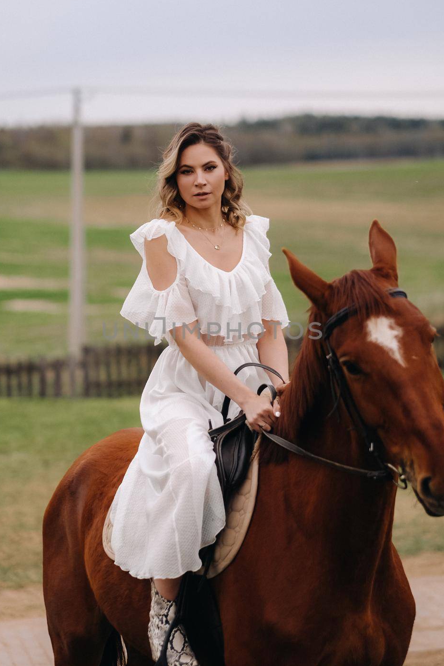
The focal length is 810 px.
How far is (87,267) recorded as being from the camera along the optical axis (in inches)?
1156

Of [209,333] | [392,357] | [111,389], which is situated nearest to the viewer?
[392,357]

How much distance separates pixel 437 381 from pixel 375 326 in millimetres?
241

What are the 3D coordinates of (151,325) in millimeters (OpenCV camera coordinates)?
(-283, -30, 3242)

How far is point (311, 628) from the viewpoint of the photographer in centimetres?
280

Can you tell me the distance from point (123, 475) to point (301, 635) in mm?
1269

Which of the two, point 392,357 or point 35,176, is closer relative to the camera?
point 392,357

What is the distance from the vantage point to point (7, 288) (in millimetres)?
27577

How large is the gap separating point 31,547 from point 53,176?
25.5 metres

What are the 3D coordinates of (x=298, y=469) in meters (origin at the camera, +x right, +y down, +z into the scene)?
(0.28, 0.49, 2.93)

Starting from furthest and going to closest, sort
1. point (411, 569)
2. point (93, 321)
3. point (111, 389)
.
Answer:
point (93, 321)
point (111, 389)
point (411, 569)

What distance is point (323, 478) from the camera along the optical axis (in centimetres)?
283

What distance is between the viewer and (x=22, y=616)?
671 centimetres

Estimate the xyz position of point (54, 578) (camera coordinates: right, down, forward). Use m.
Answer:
(-0.81, 1.18, 3.92)

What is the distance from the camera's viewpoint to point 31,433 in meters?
13.3

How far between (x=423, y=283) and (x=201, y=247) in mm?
23613

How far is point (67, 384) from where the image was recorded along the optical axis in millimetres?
16572

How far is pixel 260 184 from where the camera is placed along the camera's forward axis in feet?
105

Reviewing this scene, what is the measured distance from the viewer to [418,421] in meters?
2.29

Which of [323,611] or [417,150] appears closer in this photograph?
[323,611]

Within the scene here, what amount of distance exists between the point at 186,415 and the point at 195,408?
0.08 meters

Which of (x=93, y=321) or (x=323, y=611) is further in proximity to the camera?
(x=93, y=321)

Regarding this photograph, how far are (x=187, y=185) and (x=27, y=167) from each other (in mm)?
26630
